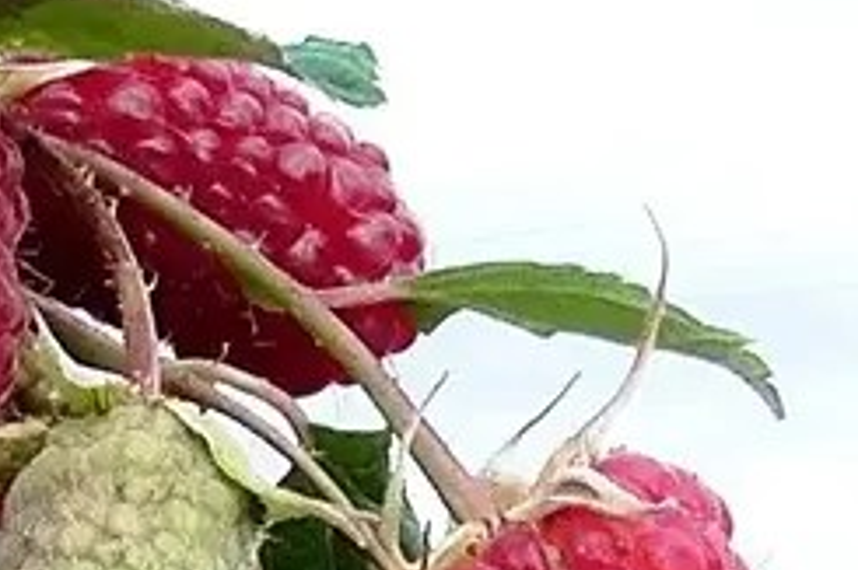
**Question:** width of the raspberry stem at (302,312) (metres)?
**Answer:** 0.002

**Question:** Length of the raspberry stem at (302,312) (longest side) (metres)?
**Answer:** 0.038

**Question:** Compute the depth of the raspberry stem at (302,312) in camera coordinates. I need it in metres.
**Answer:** 0.339

